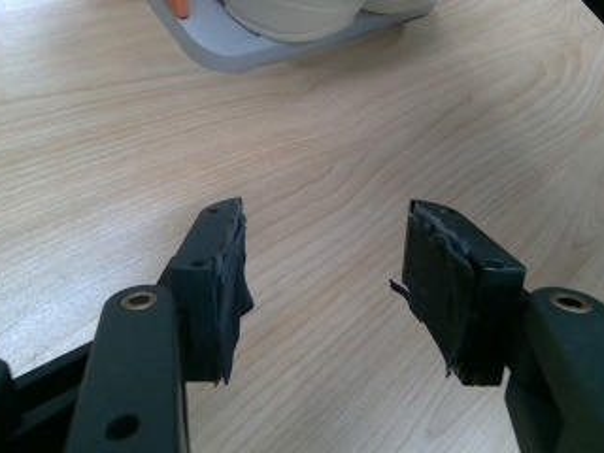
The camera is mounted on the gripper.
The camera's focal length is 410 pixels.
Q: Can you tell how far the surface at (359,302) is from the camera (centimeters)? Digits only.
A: 19.7
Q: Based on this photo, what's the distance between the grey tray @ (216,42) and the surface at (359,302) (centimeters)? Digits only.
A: 15.4
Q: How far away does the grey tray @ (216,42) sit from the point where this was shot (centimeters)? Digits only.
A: 21.5
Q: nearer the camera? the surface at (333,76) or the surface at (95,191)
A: surface at (95,191)
